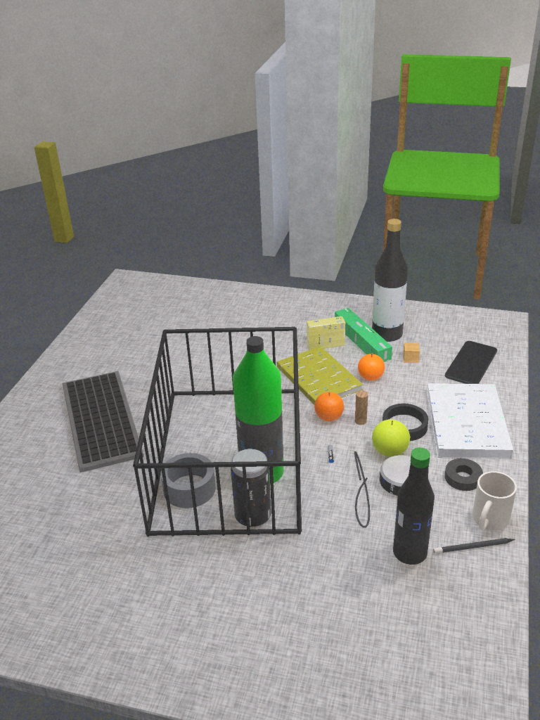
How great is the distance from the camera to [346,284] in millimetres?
3323

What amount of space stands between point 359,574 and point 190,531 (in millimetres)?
312

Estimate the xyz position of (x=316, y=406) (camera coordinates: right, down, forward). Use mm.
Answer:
(99, 99, 1640)

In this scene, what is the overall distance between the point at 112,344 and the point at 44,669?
2.912 feet

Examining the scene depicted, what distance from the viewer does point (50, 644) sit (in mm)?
1240

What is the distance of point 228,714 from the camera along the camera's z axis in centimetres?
113.4

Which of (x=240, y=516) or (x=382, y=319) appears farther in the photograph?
(x=382, y=319)

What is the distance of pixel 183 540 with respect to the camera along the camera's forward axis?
1.406 meters

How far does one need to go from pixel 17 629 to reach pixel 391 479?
0.703 meters

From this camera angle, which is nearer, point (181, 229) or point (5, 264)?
point (5, 264)

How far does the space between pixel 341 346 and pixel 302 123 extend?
1401mm

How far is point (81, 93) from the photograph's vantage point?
4.236 m

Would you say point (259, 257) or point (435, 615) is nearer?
point (435, 615)

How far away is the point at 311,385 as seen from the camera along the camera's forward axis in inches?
68.44

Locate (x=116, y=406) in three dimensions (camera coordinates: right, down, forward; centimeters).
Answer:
(-33.7, 10.1, 170.5)

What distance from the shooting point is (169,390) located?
1682 millimetres

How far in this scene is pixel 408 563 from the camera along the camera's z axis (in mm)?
1344
